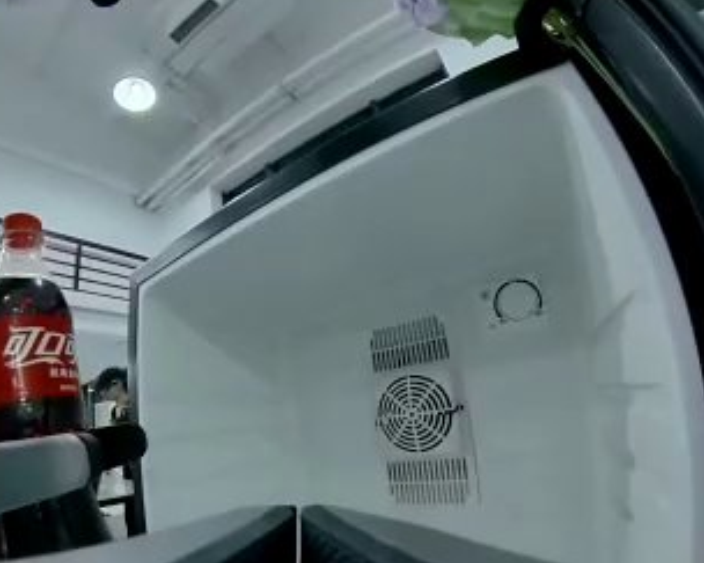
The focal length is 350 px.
> Tell which is farther away: the open fridge at <487, 357> or the point at <350, 211>.
Options: the point at <350, 211> | the open fridge at <487, 357>
the open fridge at <487, 357>
> Is it the point at <186, 33> or the point at <200, 439> that's farther from the camera?
Options: the point at <186, 33> | the point at <200, 439>
the point at <186, 33>
> Which is closer: the point at <582, 529>, the point at <390, 369>?
Options: the point at <390, 369> | the point at <582, 529>
the point at <582, 529>
